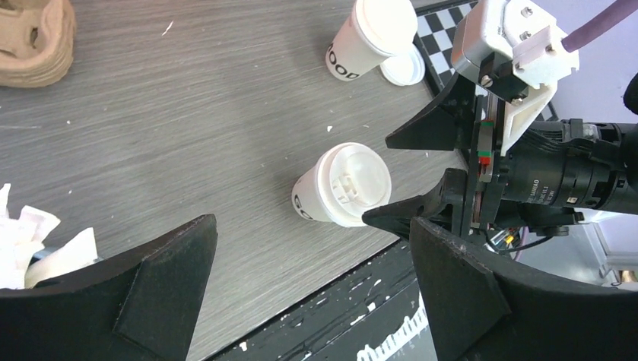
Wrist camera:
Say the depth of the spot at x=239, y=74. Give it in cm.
43.1
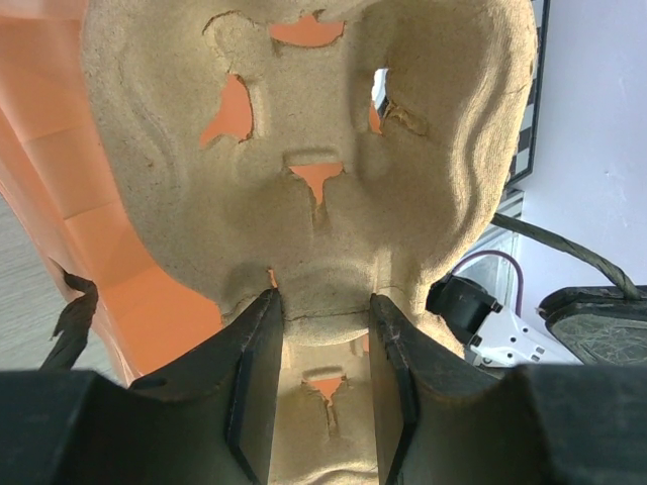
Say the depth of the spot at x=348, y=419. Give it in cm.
16.3
